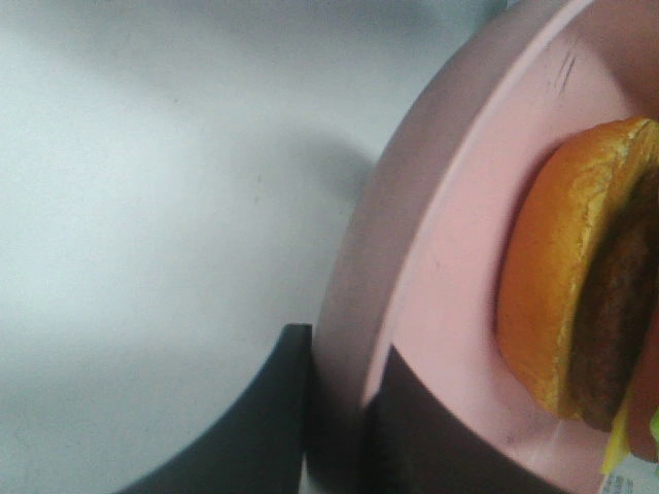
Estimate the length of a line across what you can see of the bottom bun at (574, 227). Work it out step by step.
True size ≈ 8.2 cm
Opposite edges: (526, 387), (607, 122)
Size in the image = √((607 − 526)² + (387 − 122)²) = 277 px
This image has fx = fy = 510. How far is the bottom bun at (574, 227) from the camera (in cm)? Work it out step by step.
Distance = focal length × true size ÷ size in the image = 510 × 8.2 ÷ 277 = 15.1 cm
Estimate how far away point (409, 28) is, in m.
0.308
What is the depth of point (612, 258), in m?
0.142
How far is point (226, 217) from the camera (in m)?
0.234
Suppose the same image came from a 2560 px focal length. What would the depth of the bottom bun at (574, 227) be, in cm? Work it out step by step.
Distance = focal length × true size ÷ size in the image = 2560 × 8.2 ÷ 277 = 75.8 cm
